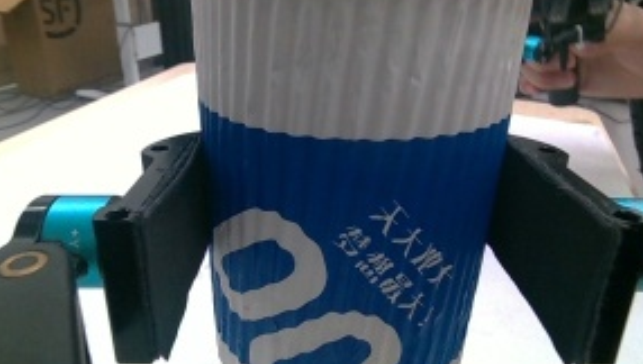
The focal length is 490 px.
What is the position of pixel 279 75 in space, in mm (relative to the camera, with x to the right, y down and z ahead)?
(-6, -16, 72)

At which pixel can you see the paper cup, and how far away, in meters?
(365, 187), 0.076 meters

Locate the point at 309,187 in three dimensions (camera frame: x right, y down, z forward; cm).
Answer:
(-0.2, 0.1, 7.7)

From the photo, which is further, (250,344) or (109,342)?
(109,342)

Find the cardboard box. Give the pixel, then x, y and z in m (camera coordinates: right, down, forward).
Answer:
(57,19), at (-1.258, -0.776, 2.237)

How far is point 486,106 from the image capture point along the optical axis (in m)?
0.08

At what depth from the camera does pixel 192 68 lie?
2.319ft

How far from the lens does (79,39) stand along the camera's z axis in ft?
7.79

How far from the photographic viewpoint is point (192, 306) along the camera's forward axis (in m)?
0.26

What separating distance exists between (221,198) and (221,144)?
11 millimetres

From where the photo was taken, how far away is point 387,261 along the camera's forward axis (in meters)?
0.08

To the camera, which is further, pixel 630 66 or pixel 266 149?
pixel 630 66

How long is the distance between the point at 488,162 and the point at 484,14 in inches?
1.03

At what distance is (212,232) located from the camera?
98 mm

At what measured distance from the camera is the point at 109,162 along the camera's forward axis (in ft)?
1.35

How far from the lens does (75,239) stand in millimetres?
77

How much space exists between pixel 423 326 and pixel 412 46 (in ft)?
0.17

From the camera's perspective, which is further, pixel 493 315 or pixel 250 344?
pixel 493 315

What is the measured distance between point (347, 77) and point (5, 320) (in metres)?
0.05
